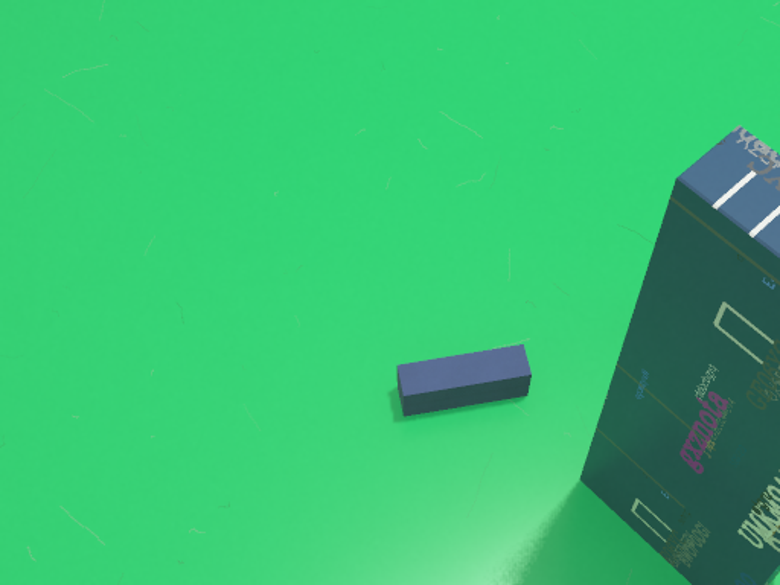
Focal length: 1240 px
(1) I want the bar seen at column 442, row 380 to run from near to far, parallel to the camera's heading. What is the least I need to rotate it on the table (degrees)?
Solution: 81
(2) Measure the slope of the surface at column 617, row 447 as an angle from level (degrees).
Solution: 90
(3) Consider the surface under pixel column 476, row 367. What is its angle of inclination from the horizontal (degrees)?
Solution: 0
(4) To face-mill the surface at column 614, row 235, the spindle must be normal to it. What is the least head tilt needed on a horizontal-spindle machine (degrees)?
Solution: 90
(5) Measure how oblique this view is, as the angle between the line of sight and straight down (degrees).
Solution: 31
